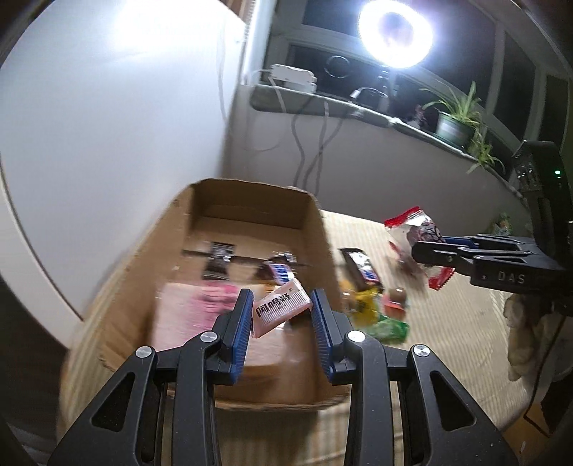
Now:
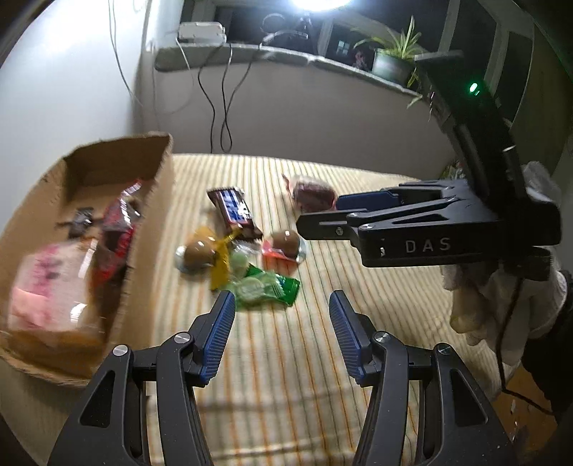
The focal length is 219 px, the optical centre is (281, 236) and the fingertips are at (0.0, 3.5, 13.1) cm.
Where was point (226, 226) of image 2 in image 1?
[362, 281]
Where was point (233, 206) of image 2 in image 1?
[362, 265]
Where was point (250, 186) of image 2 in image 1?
[363, 246]
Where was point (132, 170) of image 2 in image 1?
[265, 214]
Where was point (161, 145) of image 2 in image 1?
[303, 200]
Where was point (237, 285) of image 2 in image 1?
[376, 326]
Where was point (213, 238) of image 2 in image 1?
[352, 289]
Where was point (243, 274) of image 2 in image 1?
[377, 318]
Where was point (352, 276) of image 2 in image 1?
[435, 323]
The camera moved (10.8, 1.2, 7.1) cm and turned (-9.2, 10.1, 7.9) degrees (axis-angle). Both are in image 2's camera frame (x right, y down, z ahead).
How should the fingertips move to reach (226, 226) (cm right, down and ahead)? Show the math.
Same point in image 1: (362, 281)
Lens distortion: too large to triangulate
Estimated depth ≈ 19.7 cm
Right of the camera ≈ -5.1 cm
Down from the camera ≈ -0.9 cm
Offset = (right, down, depth) - fingertips = (-5.1, -0.9, 19.7) - (0.0, 3.5, 13.1) = (-5.1, -4.4, 6.6) cm
Would the fingertips close on that exact spot? no
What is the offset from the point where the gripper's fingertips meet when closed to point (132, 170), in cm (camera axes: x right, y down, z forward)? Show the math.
Same point in image 1: (265, 214)
Lens distortion: too large to triangulate
Estimated depth ≈ 22.9 cm
Right of the camera ≈ -19.5 cm
Down from the camera ≈ -8.6 cm
Offset = (right, down, depth) - fingertips = (-19.5, -8.6, 22.9) - (0.0, 3.5, 13.1) = (-19.5, -12.1, 9.8) cm
Would the fingertips close on that exact spot? no
